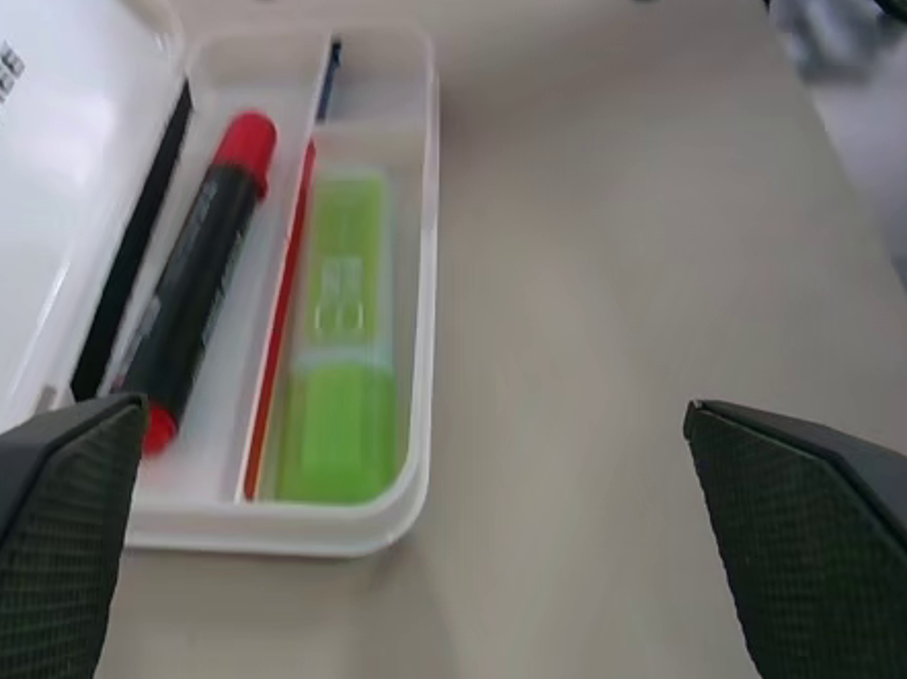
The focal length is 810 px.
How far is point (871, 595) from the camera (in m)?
0.067
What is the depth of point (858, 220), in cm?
23.3
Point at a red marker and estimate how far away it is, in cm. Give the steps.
Pixel: (204, 298)
Edges: (164, 269), (221, 291)
Size in pixels = √((221 - 164)² + (291 - 269)²) = 61 px
Actual size ≈ 1.6 cm
Depth = focal length × actual size / size in pixels = 810 × 1.6 / 61 = 21.2 cm
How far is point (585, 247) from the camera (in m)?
0.234
